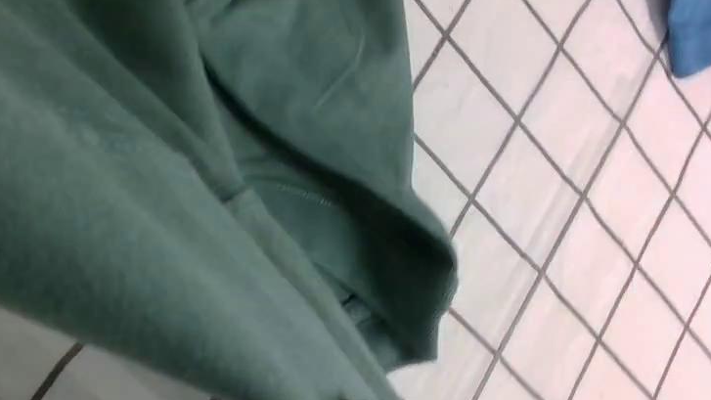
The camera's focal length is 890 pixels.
In the actual world, the spot at (569,163) is how far from the spot at (508,99)? Use a full sentence.
The distance separating the spot at (569,163) and the spot at (508,99) is roughly 4.4 cm.

When you look at this photo, can you tell me which of the two, the spot at (508,99) or the spot at (251,18), is positioned farther away from the camera that took it? Use a full sentence.
Of the pair the spot at (508,99) and the spot at (251,18), the one farther out is the spot at (508,99).

Depth to the spot at (458,371), please. Use a full sentence.
The spot at (458,371) lies at roughly 34.9 cm from the camera.

In this picture, how far from the camera is the spot at (167,398)? Use a full sentence.
In camera coordinates, the spot at (167,398) has a depth of 27.3 cm.

For this photo, is the spot at (303,66) or the spot at (569,163) closer to the camera? Use a full sentence.
Between the spot at (303,66) and the spot at (569,163), the one more in the foreground is the spot at (303,66).

Depth of the spot at (386,49) from the viewer? Use a full sentence.
Seen from the camera, the spot at (386,49) lies at a depth of 31.3 cm.

